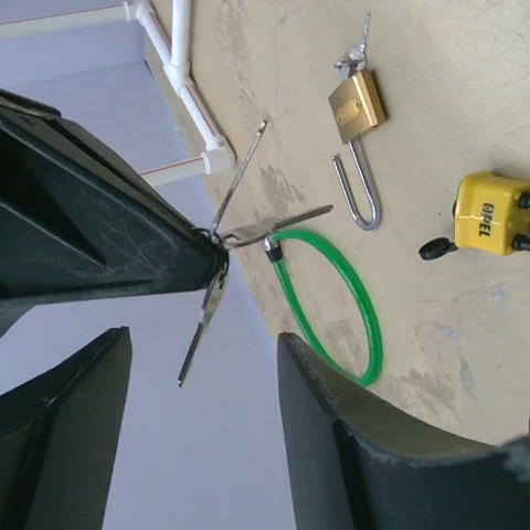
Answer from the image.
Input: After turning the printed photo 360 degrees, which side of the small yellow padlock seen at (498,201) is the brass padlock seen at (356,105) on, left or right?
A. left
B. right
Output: A
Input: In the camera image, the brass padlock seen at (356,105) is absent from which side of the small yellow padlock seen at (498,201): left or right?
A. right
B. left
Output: A
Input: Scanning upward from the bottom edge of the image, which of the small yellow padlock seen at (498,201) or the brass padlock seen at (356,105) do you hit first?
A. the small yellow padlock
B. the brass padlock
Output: A
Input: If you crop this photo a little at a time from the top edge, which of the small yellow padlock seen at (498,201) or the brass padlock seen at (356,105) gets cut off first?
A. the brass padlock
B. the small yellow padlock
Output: A
